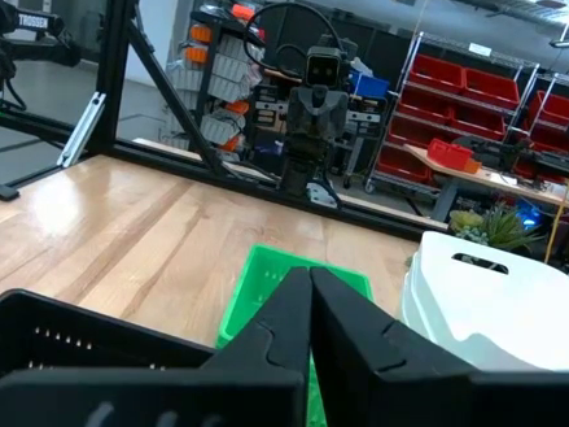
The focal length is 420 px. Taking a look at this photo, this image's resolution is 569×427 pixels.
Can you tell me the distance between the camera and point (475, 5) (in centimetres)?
386.8

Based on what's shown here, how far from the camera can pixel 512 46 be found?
3.91 metres

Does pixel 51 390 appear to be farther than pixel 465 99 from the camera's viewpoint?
No

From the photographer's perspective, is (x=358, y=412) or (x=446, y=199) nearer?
(x=358, y=412)

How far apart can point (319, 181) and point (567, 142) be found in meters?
3.24

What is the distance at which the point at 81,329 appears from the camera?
0.807 ft

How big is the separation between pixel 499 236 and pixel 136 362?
57.6 centimetres

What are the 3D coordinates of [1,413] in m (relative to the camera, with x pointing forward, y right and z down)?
(0.035, -0.025, 0.017)

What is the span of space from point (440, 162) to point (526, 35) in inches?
91.75

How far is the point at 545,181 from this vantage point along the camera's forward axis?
2938mm

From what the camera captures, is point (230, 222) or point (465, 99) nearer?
point (230, 222)

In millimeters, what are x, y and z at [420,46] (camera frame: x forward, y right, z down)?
(3690, 1177, -1452)

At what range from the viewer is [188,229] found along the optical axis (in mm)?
544

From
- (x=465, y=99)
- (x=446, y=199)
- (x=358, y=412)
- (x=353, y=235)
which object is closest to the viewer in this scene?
(x=358, y=412)

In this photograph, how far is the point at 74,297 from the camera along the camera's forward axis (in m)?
0.35

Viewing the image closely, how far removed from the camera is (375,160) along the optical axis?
3.53m

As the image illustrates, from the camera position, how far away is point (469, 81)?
11.102ft

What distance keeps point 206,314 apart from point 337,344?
323 mm

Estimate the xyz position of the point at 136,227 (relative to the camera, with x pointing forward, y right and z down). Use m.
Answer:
(0.507, -0.181, 0.017)

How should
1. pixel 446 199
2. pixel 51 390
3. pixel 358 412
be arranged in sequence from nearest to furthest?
pixel 51 390 → pixel 358 412 → pixel 446 199

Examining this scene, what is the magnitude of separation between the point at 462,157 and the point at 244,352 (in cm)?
258.9

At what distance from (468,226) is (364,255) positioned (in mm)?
186

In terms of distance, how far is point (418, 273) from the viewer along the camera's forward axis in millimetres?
379
